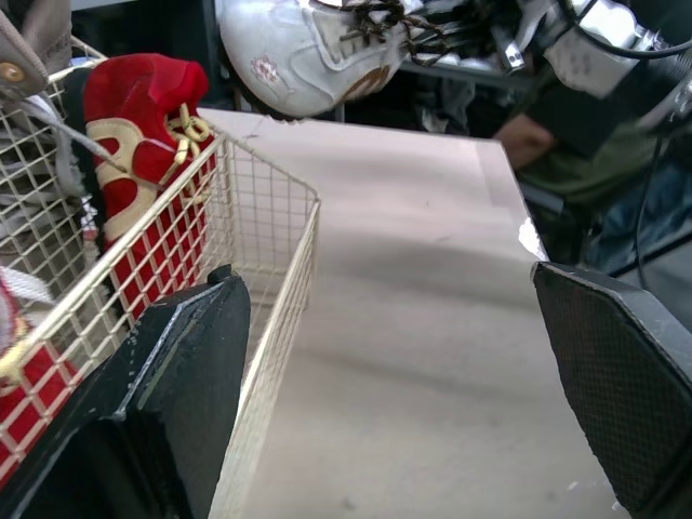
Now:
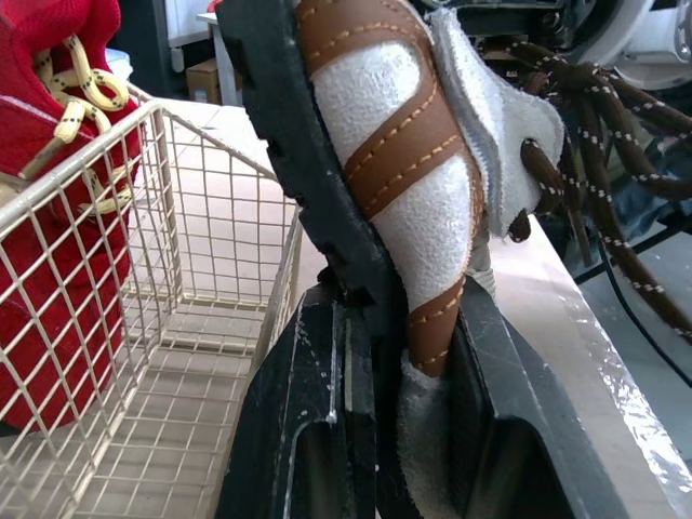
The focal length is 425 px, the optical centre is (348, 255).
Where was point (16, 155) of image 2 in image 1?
[156, 171]
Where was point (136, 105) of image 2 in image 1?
[214, 137]
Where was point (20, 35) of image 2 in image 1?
[159, 106]
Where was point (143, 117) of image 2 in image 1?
[218, 144]
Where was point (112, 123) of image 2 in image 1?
[201, 150]
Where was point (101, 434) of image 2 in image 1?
hidden
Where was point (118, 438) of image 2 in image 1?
hidden
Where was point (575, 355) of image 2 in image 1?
[532, 317]
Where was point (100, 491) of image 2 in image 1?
hidden
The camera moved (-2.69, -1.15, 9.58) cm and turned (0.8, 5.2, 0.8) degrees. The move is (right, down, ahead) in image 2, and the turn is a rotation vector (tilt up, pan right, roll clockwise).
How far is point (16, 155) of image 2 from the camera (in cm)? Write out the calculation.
Match in image 1: (156, 171)
Lens distortion: small
Corrected for the turn = (156, 171) rotated by (-0.8, -5.2, -0.8) degrees = (107, 176)
Disparity in x = 107 - 16 = 91 px
Pixels from centre = 107 - 348 = -241 px
Depth = (focal length × move right - pixels from centre × move ahead) / disparity = (425 × (-2.69) - (-241) × 9.58) / 91 = (-1143.25 - (-2308.78)) / 91 = 1165.53 / 91 = 12.8 cm
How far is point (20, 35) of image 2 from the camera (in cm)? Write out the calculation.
Match in image 1: (159, 106)
Lens distortion: small
Corrected for the turn = (159, 106) rotated by (-0.8, -5.2, -0.8) degrees = (110, 109)
Disparity in x = 110 - 20 = 90 px
Pixels from centre = 110 - 348 = -238 px
Depth = (focal length × move right - pixels from centre × move ahead) / disparity = (425 × (-2.69) - (-238) × 9.58) / 90 = (-1143.25 - (-2280.04)) / 90 = 1136.79 / 90 = 12.6 cm
